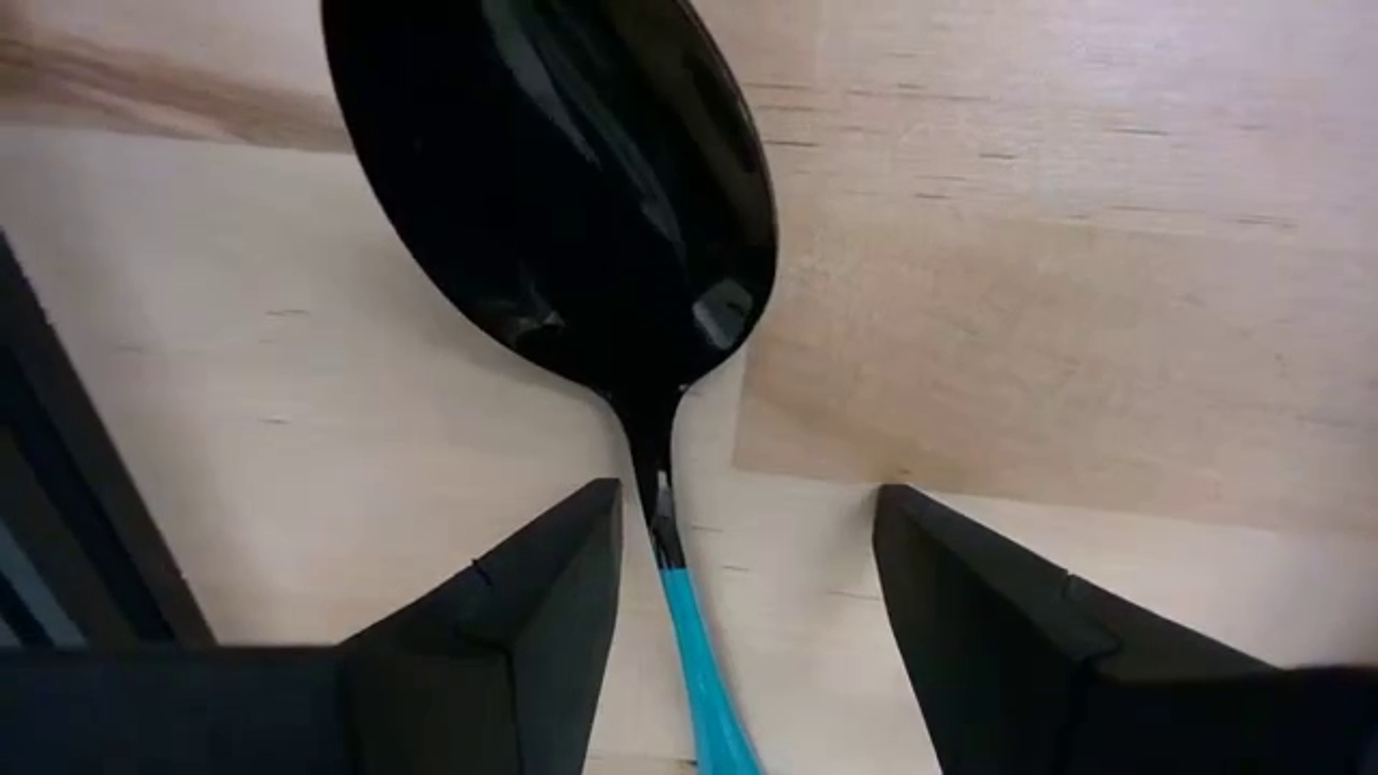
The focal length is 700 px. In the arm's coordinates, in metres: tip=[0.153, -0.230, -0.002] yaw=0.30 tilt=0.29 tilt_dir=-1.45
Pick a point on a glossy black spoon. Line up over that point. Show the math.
Glossy black spoon: at (565, 194)
Going straight down, the gripper lands at: (757, 485)
Offset right in the picture: about -0.025 m
Offset up in the picture: about 0.050 m
Picture right, in the arm's axes = (cos(yaw), sin(yaw)) = (cos(0.30), sin(0.30)) = (0.955, 0.296)
Picture up, in the arm's axes = (-sin(yaw), cos(yaw)) = (-0.296, 0.955)
Move = offset right * picture right + offset up * picture up = -0.025 * (0.955, 0.296) + 0.050 * (-0.296, 0.955) = (-0.039, 0.040) m
Goal = tip + move = (0.153, -0.230) + (-0.039, 0.040) = (0.114, -0.190) m
Distance to move = sqrt((-0.039)^2 + 0.040^2) = 0.056 m
Already lined up (within 0.02 m)? 0.056 >= 0.02, so no
